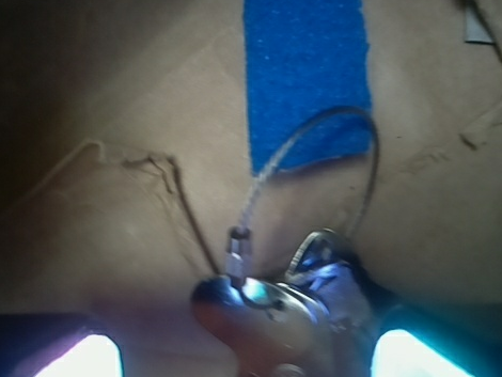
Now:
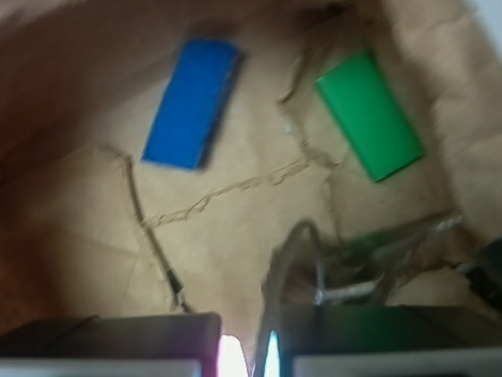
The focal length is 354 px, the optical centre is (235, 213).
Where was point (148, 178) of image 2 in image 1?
[221, 192]
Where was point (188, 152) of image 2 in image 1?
[314, 102]
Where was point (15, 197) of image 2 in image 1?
out of view
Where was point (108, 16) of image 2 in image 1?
out of view
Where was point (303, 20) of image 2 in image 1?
out of view
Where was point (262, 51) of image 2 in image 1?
out of view
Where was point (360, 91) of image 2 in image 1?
out of view
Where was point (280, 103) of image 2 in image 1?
out of view
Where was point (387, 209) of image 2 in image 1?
out of view
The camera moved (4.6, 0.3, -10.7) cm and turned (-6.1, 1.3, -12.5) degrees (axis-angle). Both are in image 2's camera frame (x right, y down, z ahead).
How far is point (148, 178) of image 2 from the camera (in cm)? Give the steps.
Match in image 1: (221, 192)
Lens distortion: small
With the camera's turn undone = (221, 192) rotated by (6.1, -1.3, 12.5) degrees = (222, 151)
Shift in x = 222 - 148 = 74 px
Pixels from centre = 222 - 235 = -13 px
Depth = (focal length * move right - pixels from centre * move ahead) / shift = (354 * 4.6 - (-13) * (-10.7)) / 74 = (1628.4 - 139.1) / 74 = 1489.3 / 74 = 20.1 cm
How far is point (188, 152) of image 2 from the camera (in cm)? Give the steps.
Match in image 1: (314, 102)
Lens distortion: small
With the camera's turn undone = (314, 102) rotated by (6.1, -1.3, 12.5) degrees = (335, 80)
Shift in x = 335 - 188 = 147 px
Pixels from centre = 335 - 235 = 100 px
Depth = (focal length * move right - pixels from centre * move ahead) / shift = (354 * 4.6 - 100 * (-10.7)) / 147 = (1628.4 - (-1070)) / 147 = 2698.4 / 147 = 18.4 cm
